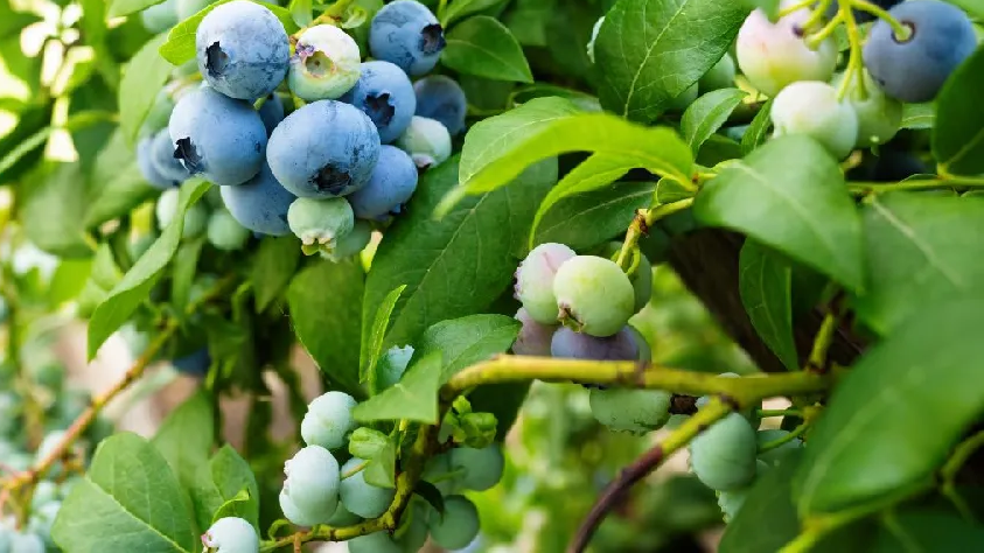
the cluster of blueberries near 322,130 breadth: 5 cm.
